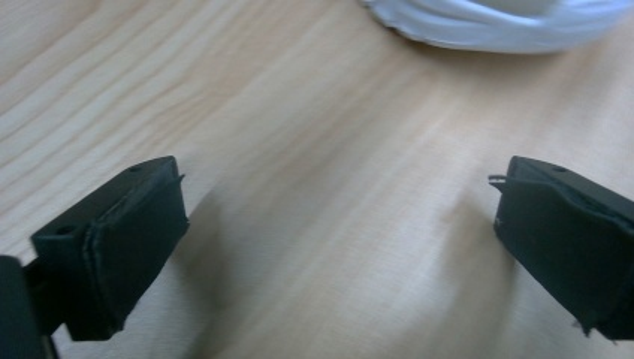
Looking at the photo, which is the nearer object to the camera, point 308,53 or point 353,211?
point 353,211

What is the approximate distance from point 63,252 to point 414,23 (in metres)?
0.123

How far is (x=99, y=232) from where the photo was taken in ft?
0.183

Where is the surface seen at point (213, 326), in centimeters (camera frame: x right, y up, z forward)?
(-2.8, -4.0, 8.7)

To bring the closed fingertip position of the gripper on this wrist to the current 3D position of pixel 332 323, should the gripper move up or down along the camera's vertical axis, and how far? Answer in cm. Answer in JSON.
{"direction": "down", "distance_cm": 3.3}

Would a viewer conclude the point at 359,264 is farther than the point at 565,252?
Yes

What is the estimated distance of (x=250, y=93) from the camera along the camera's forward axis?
4.50 inches

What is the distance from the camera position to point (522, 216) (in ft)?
0.251

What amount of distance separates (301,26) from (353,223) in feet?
0.264

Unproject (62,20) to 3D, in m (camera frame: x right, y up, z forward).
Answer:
(-0.099, 0.062, 0.126)

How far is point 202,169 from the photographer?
0.104 metres

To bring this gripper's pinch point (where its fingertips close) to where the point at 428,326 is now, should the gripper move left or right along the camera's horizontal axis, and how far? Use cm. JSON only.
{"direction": "right", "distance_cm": 2.0}

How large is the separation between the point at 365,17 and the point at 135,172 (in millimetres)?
103

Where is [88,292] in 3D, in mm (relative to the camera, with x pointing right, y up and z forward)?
(-39, -20, 56)

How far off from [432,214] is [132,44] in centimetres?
12.5

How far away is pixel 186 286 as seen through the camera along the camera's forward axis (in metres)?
0.091

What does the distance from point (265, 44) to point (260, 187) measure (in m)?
0.058

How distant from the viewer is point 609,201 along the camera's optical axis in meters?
0.061

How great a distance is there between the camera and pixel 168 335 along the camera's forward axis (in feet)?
0.284

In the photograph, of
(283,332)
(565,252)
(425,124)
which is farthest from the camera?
(425,124)

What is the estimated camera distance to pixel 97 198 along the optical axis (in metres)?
0.065

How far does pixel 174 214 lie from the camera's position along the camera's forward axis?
81 mm

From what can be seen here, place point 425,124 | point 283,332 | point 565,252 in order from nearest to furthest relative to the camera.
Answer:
point 565,252
point 283,332
point 425,124

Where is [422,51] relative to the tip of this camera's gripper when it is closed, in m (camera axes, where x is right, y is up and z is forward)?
(0.030, 0.055, 0.010)

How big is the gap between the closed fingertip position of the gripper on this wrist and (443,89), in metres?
0.053

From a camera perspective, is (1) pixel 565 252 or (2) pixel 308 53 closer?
(1) pixel 565 252

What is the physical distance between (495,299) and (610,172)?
6.0 cm
